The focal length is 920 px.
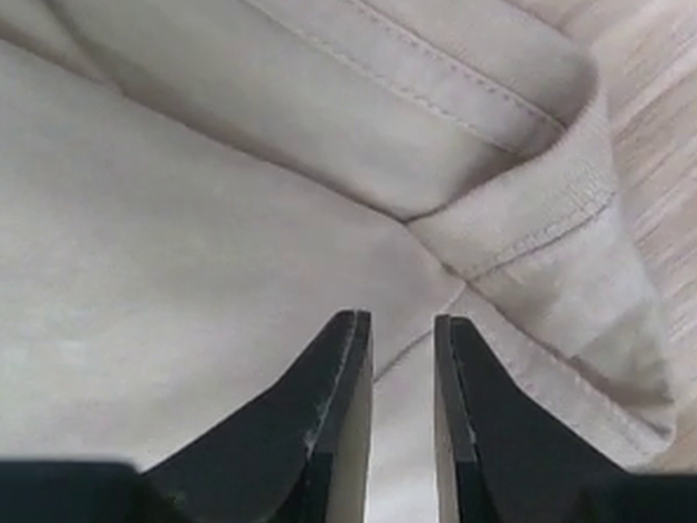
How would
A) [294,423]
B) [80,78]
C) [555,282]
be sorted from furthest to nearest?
[555,282]
[80,78]
[294,423]

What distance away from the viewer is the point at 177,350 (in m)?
0.18

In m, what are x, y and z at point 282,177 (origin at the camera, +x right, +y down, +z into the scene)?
(-0.012, -0.015, 0.166)

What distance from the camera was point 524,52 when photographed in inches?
6.35

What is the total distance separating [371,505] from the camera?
209mm

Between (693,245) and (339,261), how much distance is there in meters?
0.07

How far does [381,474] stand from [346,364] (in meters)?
0.09

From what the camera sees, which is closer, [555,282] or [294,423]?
[294,423]

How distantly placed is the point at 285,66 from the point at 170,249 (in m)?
0.04

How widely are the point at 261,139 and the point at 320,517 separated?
0.10 m

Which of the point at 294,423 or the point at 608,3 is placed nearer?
the point at 294,423

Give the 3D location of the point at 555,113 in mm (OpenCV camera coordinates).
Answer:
(38, -27, 166)

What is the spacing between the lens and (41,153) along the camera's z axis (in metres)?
0.16

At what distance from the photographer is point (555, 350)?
0.19 metres

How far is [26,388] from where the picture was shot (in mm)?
183

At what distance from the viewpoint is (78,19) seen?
152 millimetres

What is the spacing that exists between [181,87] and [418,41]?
0.04m

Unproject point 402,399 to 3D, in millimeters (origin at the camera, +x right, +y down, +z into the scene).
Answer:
(11, 29, 191)

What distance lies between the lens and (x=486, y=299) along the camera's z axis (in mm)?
181

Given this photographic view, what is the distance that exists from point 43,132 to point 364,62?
0.183ft

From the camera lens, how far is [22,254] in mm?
169

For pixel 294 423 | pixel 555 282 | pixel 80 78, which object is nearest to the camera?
pixel 294 423
